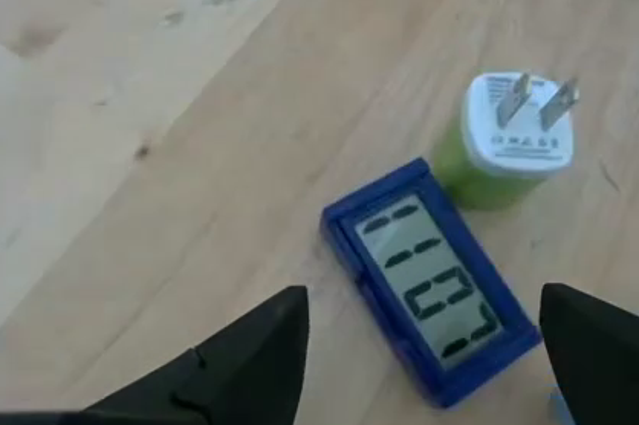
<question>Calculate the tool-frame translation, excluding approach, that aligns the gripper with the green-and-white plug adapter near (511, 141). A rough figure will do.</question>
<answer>Right 0.02 m, up 0.03 m</answer>
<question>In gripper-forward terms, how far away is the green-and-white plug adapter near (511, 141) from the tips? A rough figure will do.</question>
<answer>About 0.03 m</answer>
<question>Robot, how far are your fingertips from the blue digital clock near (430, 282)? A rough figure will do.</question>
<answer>About 0.03 m</answer>
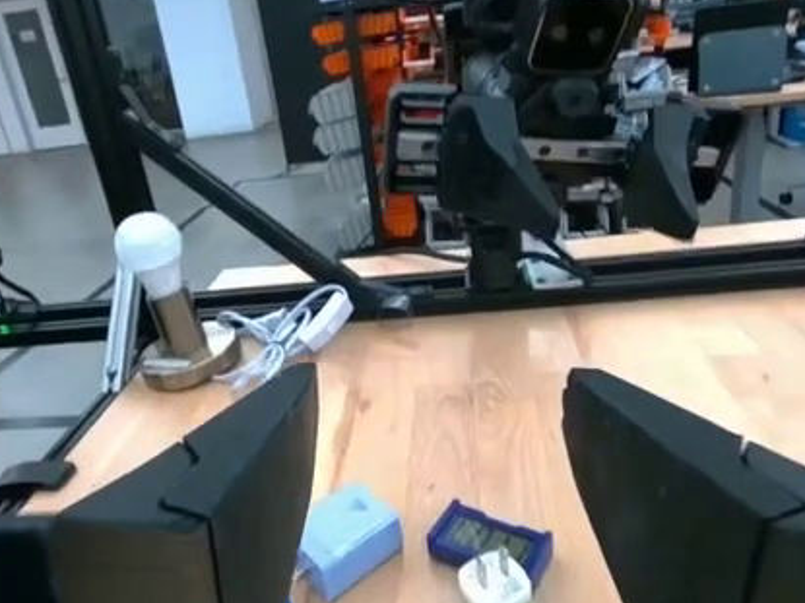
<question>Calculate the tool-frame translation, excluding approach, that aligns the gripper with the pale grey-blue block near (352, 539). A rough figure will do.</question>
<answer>Left 0.02 m, down 0.20 m</answer>
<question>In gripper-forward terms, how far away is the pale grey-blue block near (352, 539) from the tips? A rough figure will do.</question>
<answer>About 0.17 m</answer>
